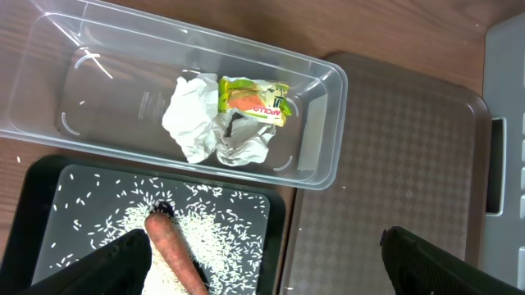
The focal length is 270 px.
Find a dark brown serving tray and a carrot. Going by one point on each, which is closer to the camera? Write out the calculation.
Dark brown serving tray: pixel (408, 184), depth ≈ 39.2 cm
Carrot: pixel (168, 242), depth ≈ 29.3 cm
Depths: 29.3 < 39.2
Closer to the camera: carrot
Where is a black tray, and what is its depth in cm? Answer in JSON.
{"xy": [35, 205], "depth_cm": 28.3}
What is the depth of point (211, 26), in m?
0.356
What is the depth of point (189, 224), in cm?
32.3
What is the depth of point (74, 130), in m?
0.308
